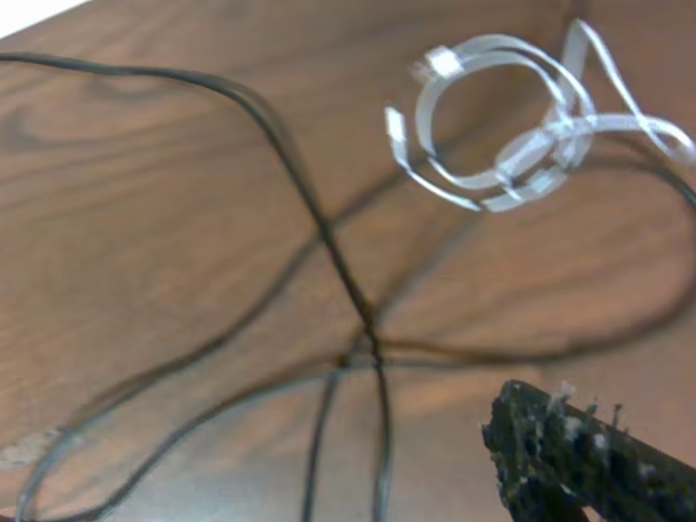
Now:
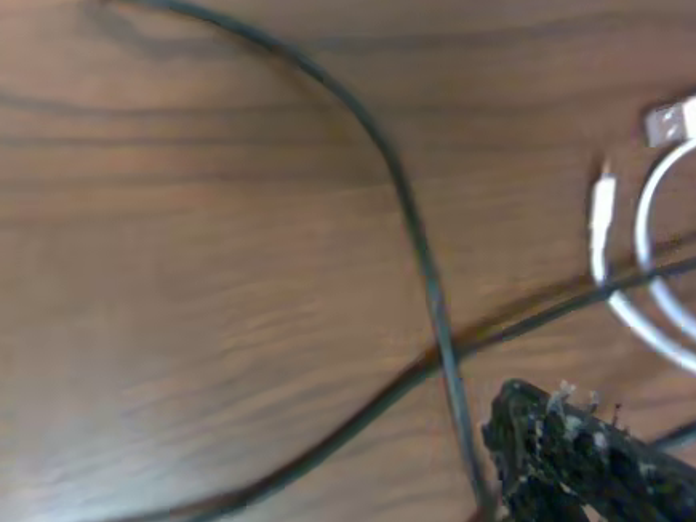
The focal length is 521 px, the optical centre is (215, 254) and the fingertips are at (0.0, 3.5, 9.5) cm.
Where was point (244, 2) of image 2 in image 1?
[175, 60]
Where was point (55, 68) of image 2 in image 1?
[76, 121]
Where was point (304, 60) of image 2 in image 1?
[214, 84]
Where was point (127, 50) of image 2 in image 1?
[115, 102]
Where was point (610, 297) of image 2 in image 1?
[412, 175]
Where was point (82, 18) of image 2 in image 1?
[86, 90]
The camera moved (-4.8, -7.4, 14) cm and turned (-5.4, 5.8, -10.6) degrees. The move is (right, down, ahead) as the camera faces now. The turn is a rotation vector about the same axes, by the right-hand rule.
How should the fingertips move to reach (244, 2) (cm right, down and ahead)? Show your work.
Same point in image 1: (175, 60)
Lens distortion: small
Without the rotation = (175, 60) rotated by (5.4, -5.8, 10.6) degrees = (162, -9)
Disparity in x = 162 - 244 = -82 px
Pixels from centre = 162 - 215 = -53 px
Depth = (focal length × move right - pixels from centre × move ahead) / disparity = (521 × (-4.8) - (-53) × 14) / (-82) = (-2500.8 - (-742)) / (-82) = -1758.8 / (-82) = 21.4 cm
Right of the camera = (x - centre x) × depth / focal length = (244 - 215) × 21.4 / 521 = 1.2 cm
Down from the camera = (y - centre y) × depth / focal length = (2 - 254) × 21.4 / 521 = -10.4 cm
From the fingertips = (right, down, depth) - fingertips = (1.2, -10.4, 21.4) - (0.0, 3.5, 9.5) = (1.2, -13.9, 11.9) cm
Is that point where the fingertips would close? no
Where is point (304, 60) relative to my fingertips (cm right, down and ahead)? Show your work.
Same point in image 1: (214, 84)
Lens distortion: small
Without the rotation = (214, 84) rotated by (5.4, -5.8, 10.6) degrees = (198, 25)
Disparity in x = 198 - 304 = -106 px
Pixels from centre = 198 - 215 = -17 px
Depth = (focal length × move right - pixels from centre × move ahead) / disparity = (521 × (-4.8) - (-17) × 14) / (-106) = (-2500.8 - (-238)) / (-106) = -2262.8 / (-106) = 21.3 cm
Right of the camera = (x - centre x) × depth / focal length = (304 - 215) × 21.3 / 521 = 3.6 cm
Down from the camera = (y - centre y) × depth / focal length = (60 - 254) × 21.3 / 521 = -7.9 cm
From the fingertips = (right, down, depth) - fingertips = (3.6, -7.9, 21.3) - (0.0, 3.5, 9.5) = (3.6, -11.4, 11.8) cm
Is that point where the fingertips would close? no
